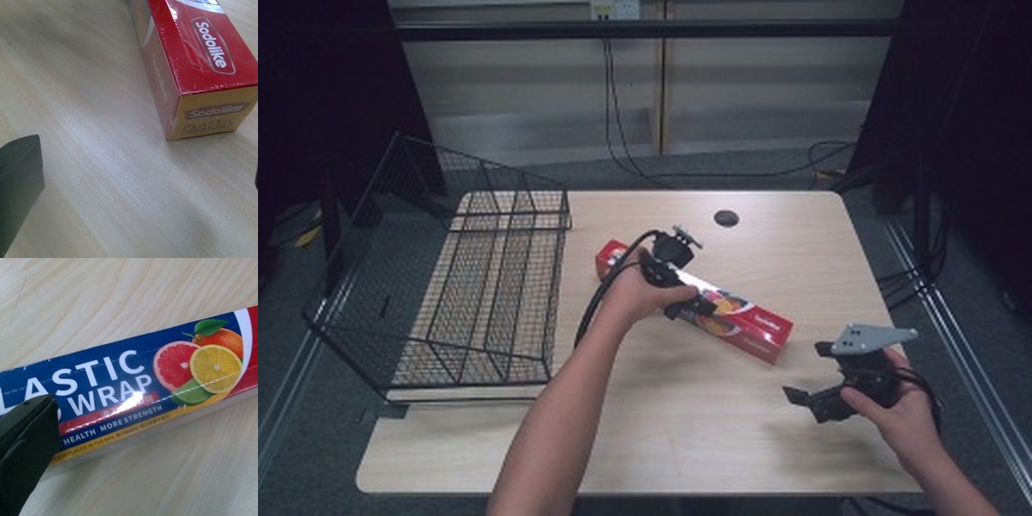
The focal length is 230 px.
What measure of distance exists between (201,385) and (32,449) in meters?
0.086

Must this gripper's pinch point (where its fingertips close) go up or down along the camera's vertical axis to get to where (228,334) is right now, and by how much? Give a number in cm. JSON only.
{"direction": "up", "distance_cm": 3.9}

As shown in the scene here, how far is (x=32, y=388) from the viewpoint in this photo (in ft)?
0.367

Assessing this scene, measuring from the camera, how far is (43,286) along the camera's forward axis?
0.190 meters

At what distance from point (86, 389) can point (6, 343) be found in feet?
0.311

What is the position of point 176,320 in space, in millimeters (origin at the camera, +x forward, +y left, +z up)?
(197, -41, 56)

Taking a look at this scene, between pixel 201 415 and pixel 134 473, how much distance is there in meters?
0.065

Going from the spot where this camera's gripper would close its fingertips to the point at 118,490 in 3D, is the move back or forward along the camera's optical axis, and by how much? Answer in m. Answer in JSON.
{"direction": "forward", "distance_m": 0.039}

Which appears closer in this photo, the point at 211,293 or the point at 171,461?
the point at 171,461

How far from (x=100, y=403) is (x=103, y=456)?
5.9cm

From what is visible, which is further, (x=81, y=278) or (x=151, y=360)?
(x=81, y=278)

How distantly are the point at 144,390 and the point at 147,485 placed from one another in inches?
2.92

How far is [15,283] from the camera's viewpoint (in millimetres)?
188

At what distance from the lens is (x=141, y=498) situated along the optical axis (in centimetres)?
15.2

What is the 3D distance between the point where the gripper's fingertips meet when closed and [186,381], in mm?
18

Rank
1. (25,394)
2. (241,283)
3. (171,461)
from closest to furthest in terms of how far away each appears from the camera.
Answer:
(25,394), (171,461), (241,283)

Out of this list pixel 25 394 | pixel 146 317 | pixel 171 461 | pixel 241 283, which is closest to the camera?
pixel 25 394

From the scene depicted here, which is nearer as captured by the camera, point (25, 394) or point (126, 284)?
point (25, 394)

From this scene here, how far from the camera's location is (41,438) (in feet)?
0.256

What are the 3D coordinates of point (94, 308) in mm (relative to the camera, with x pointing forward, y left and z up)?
(190, 28, 63)

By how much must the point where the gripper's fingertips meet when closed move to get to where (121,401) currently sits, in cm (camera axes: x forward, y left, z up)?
(0.1, 2.1, 0.1)

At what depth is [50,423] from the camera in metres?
0.084

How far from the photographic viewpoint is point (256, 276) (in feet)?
0.735

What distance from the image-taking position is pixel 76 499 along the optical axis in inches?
5.81

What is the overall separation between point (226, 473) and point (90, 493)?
0.312ft

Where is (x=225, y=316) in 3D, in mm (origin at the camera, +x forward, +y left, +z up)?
(140, -60, 44)

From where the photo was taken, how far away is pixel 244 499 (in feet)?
0.521
